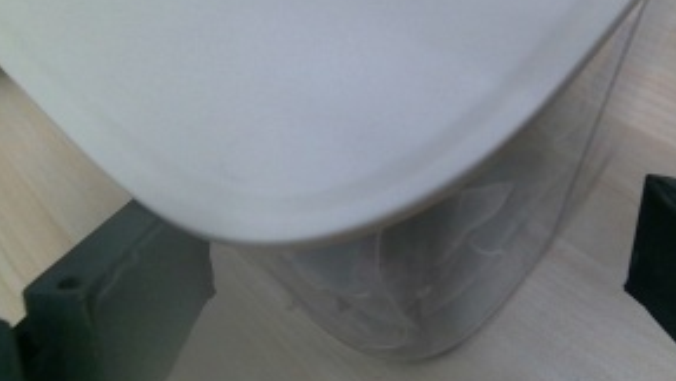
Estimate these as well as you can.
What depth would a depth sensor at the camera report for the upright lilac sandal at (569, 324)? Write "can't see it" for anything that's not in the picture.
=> can't see it
Where in the image do you see the white lid, and how far from the camera (in centimetres)? Write "can't see it" for anything that's not in the picture.
=> (290, 50), 9 cm
Tell me: pixel (323, 370) or pixel (88, 111), which is nearer the camera?
=> Pixel (88, 111)
